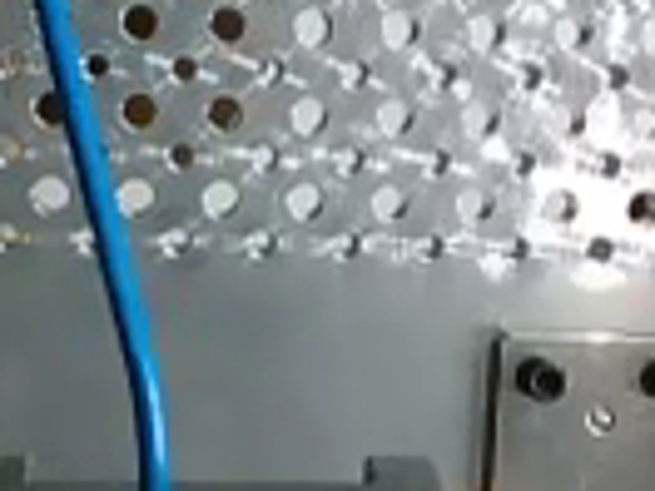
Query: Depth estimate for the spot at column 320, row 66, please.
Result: 34.8 cm
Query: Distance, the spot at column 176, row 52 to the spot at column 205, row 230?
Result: 4.1 cm
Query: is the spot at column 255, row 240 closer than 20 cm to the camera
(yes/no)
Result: No
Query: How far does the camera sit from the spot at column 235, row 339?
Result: 35.3 cm
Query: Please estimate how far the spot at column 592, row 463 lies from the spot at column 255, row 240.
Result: 9.7 cm
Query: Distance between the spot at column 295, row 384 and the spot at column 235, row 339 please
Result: 1.8 cm
